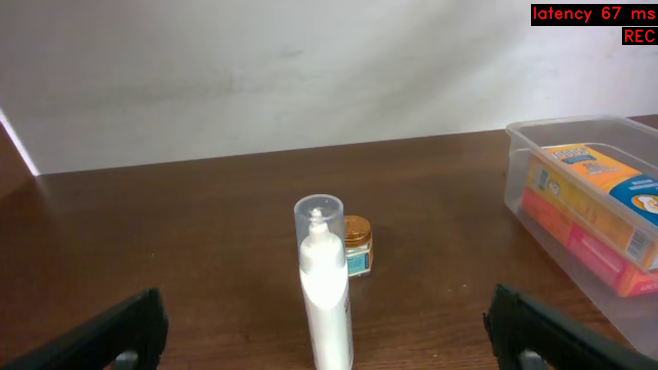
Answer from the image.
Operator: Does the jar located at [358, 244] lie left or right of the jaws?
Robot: Right
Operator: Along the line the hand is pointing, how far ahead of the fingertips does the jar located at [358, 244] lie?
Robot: 0.185 m
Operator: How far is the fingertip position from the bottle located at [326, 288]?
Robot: 0.103 m
